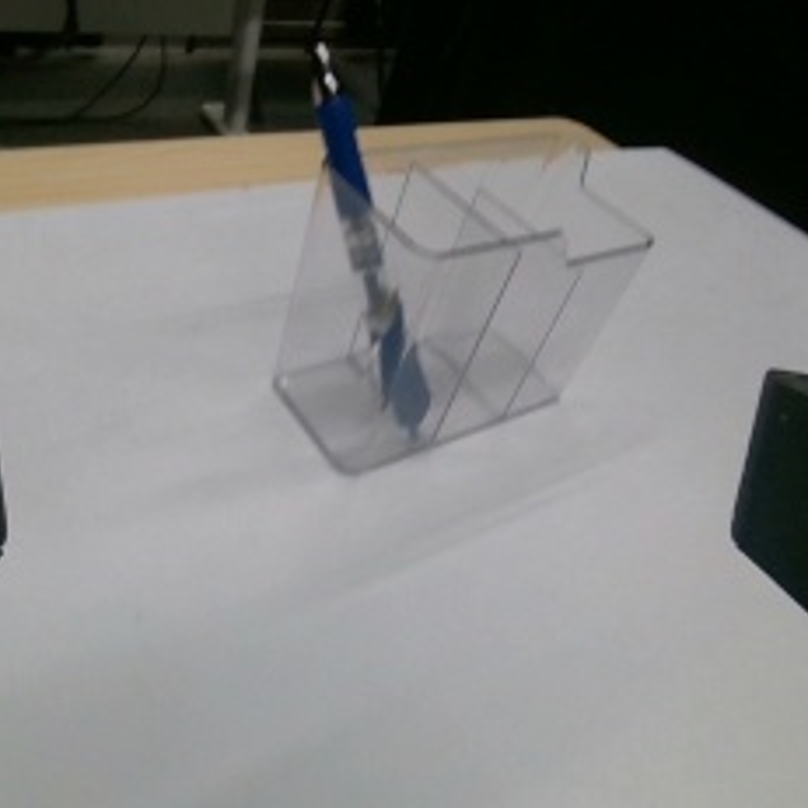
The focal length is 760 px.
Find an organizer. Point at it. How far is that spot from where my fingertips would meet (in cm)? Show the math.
Where the fingertips would meet: at (383, 439), depth ≈ 11.4 cm
Organizer: at (512, 253), depth ≈ 24.4 cm
Ahead = object depth - fingertip depth = 24.4 - 11.4 = 13.0 cm
Right of the fingertips ≈ 5.3 cm
Down from the fingertips ≈ -5.1 cm
Total distance = √(ahead² + right² + down²) = √(13.0² + 5.3² + (-5.1)²) = 14.9 cm
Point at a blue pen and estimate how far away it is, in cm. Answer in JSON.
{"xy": [404, 379], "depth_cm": 26.4}
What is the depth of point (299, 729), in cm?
21.6
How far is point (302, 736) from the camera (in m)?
0.215
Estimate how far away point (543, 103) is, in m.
1.413
